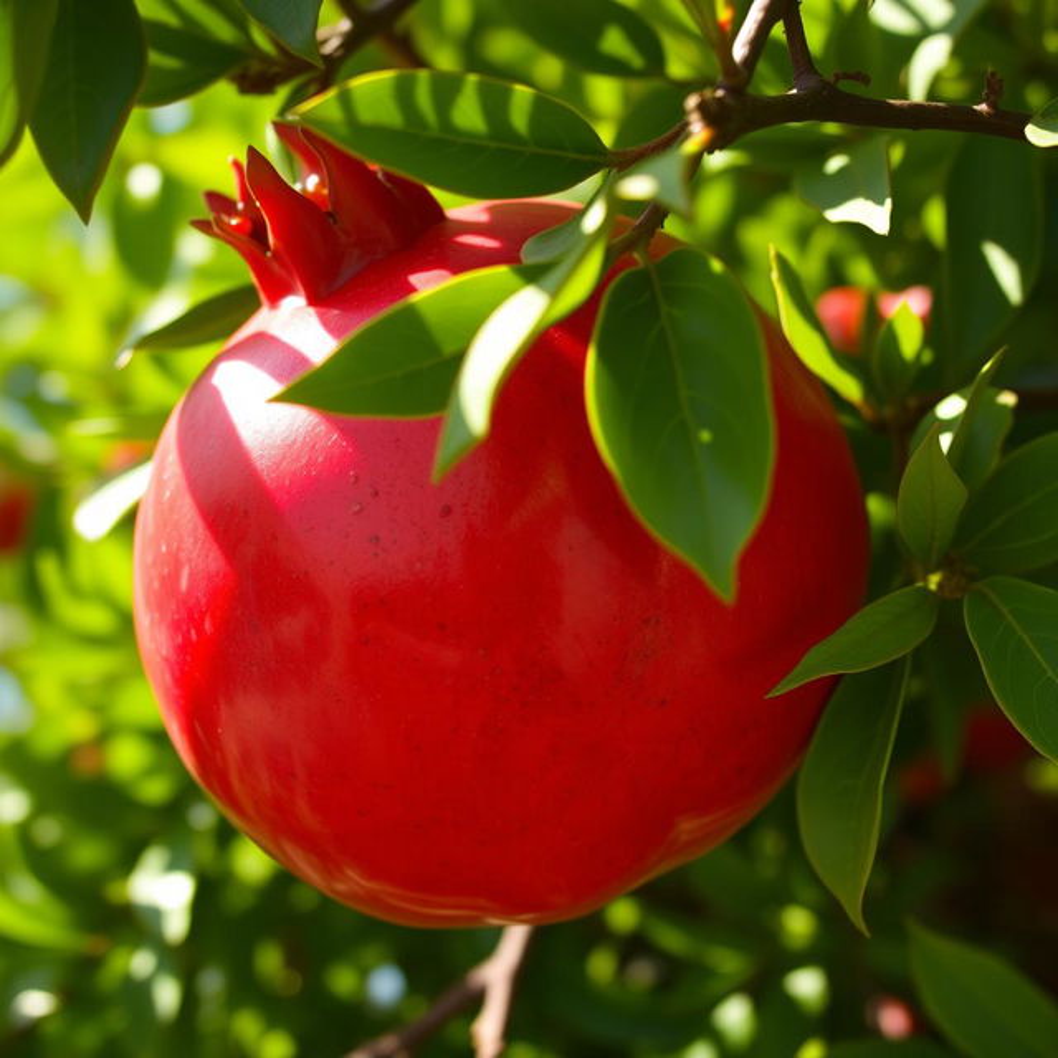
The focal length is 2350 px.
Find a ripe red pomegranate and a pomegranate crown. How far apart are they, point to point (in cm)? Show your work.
Ripe red pomegranate: pixel (460, 594), depth ~ 30.4 cm
Pomegranate crown: pixel (314, 217), depth ~ 34.1 cm
Difference in the image plane ~ 5.8 cm
Depth difference = 34.1 - 30.4 = 3.7 cm
Distance = sqrt(difference in the image plane**2 + depth difference**2) = sqrt(5.8**2 + 3.7**2) = 6.9 cm
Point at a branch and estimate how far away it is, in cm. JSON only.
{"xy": [843, 109], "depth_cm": 31.1}
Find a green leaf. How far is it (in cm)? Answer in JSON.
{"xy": [683, 409], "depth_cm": 28.2}
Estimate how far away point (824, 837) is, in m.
0.338
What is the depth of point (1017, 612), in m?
0.323
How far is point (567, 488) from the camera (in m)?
0.306
